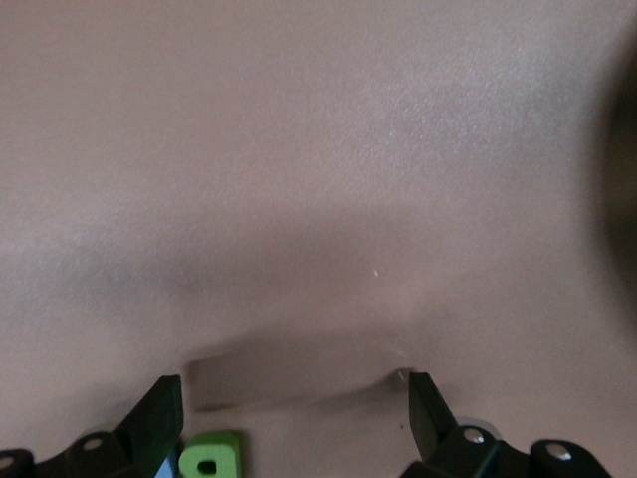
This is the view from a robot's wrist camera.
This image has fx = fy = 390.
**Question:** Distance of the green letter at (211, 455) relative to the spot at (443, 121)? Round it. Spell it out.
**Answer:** fifteen centimetres

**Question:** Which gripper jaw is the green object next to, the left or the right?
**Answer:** The green object is next to the left gripper jaw.

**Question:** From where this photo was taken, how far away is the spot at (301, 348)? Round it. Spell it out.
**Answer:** fifteen centimetres

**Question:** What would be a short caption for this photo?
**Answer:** Gripper above a pale surface

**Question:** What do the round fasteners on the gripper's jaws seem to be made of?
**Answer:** Shiny metal

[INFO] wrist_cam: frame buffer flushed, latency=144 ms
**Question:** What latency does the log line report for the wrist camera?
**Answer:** The log line reports a latency of 144 ms.

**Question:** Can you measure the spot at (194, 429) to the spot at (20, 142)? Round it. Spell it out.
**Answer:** thirteen centimetres

